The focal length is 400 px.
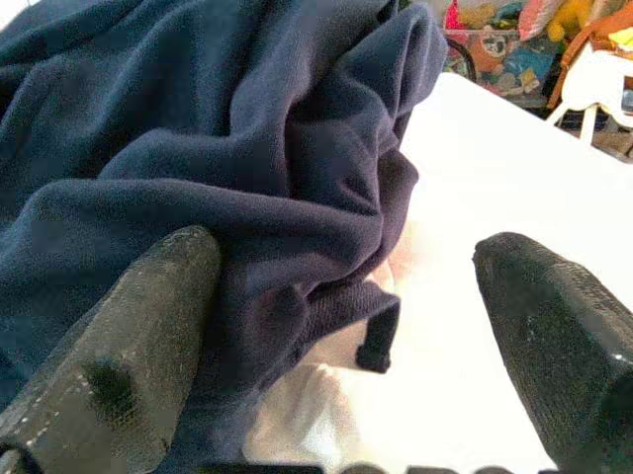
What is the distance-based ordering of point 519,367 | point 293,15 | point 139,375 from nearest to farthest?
point 139,375 < point 519,367 < point 293,15

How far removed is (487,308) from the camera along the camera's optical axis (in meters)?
0.10

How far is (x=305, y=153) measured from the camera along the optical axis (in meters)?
0.10

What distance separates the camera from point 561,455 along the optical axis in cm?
6.9

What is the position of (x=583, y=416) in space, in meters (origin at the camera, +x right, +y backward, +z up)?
(0.043, -0.064, -0.029)

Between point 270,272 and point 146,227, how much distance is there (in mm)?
32

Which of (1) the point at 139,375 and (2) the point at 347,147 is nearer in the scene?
(1) the point at 139,375

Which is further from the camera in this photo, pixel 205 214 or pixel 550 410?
pixel 205 214

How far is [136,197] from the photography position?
94 mm

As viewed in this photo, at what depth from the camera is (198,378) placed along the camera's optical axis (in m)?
0.09

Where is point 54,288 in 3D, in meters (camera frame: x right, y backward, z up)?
(-0.062, -0.095, -0.013)

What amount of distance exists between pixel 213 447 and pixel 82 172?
0.284 feet

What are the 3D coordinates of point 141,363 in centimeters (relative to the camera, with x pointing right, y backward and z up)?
(-2.6, -6.0, -1.9)

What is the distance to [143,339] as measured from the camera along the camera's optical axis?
61mm

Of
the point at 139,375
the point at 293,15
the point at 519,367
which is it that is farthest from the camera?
the point at 293,15

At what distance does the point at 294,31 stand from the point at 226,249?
0.206ft

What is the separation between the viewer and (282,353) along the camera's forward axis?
102 mm

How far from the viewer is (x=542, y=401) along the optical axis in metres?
0.07

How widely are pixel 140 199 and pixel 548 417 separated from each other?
0.10 meters

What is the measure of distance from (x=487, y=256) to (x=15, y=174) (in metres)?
0.14

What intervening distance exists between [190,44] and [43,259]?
2.81 inches

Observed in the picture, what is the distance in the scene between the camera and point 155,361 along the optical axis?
0.212 feet

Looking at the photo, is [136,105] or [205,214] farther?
[136,105]
